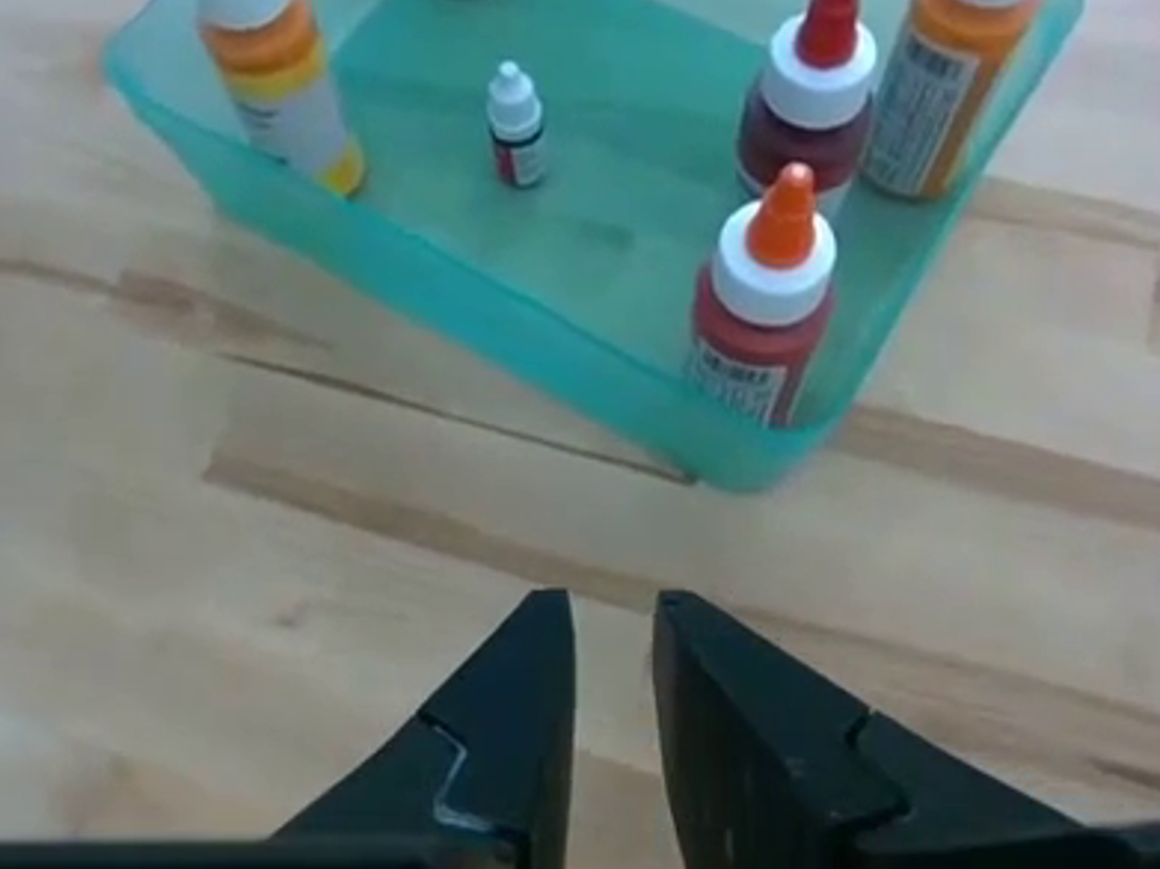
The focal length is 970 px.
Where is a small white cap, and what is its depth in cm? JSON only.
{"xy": [514, 108], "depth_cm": 31.6}
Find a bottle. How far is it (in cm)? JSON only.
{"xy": [262, 37], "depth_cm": 28.0}
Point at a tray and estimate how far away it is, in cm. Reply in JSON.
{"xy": [547, 274], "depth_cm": 33.7}
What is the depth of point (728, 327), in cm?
23.7
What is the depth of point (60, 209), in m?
0.363
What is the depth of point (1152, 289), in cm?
31.9
